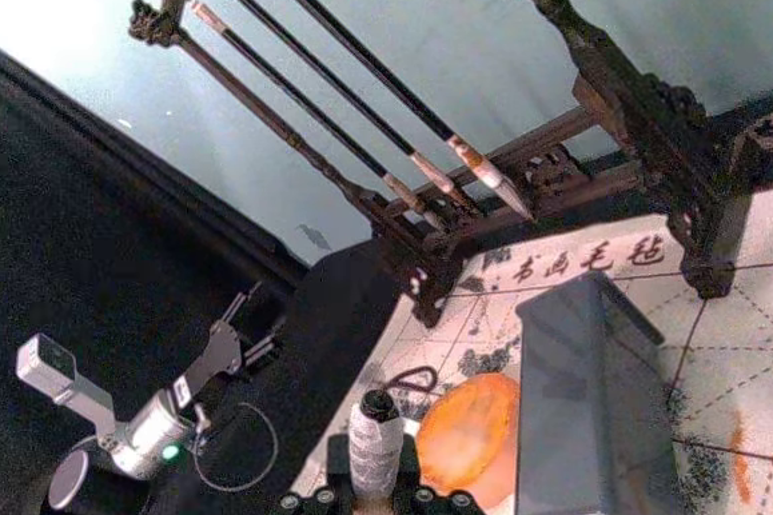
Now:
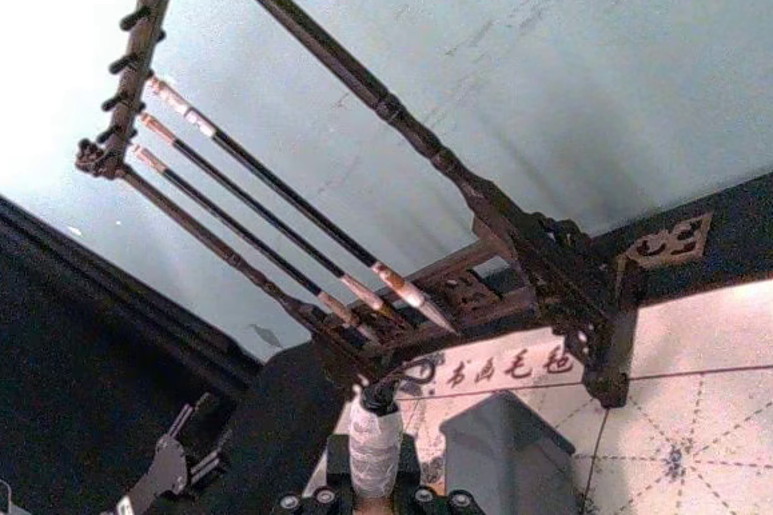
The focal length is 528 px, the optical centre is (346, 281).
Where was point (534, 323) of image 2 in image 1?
[618, 215]
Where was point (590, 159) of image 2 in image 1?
[713, 21]
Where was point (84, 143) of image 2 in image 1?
[138, 4]
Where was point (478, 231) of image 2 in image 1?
[579, 93]
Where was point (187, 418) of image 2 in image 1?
[240, 305]
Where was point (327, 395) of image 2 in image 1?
[378, 293]
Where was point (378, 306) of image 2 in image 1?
[449, 188]
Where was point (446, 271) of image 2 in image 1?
[532, 146]
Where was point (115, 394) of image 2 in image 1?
[166, 288]
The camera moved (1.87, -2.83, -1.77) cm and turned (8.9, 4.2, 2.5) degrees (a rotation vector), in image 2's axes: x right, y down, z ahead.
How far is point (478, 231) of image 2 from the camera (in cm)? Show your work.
In image 1: (579, 93)
Lens distortion: small
With the camera's turn undone = (579, 93) rotated by (-8.9, -4.2, -2.5) degrees = (519, 177)
Parallax in y = 177 − 231 = -54 px
Pixels from centre = 177 − 281 = -104 px
Depth = (focal length × move down − pixels from centre × move ahead) / parallax = (528 × (-2.83) − (-104) × (-1.77)) / (-54) = (-1494.24 − 184.08) / (-54) = -1678.32 / (-54) = 31.1 cm
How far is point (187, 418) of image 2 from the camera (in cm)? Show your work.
In image 1: (240, 305)
Lens distortion: small
With the camera's turn undone = (240, 305) rotated by (-8.9, -4.2, -2.5) degrees = (199, 395)
Parallax in y = 395 − 418 = -23 px
Pixels from centre = 395 − 281 = 114 px
Depth = (focal length × move down − pixels from centre × move ahead) / parallax = (528 × (-2.83) − 114 × (-1.77)) / (-23) = (-1494.24 − (-201.78)) / (-23) = -1292.46 / (-23) = 56.2 cm
